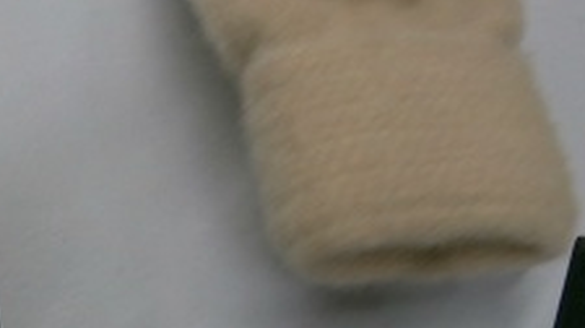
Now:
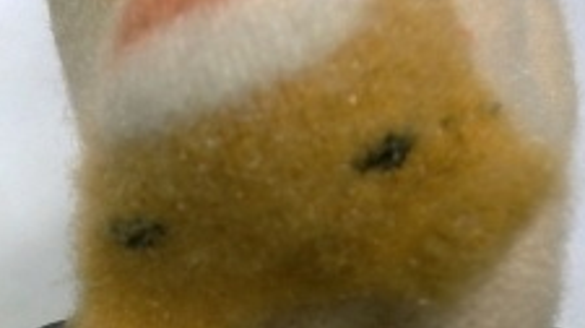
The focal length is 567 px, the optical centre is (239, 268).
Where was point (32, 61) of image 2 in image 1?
out of view
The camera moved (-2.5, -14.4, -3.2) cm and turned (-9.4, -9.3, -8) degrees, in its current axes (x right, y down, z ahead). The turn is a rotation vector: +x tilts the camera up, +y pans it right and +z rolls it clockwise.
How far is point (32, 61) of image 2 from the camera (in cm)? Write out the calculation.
Same point in image 1: out of view, so can't triangulate
Estimated depth ≈ 23.2 cm
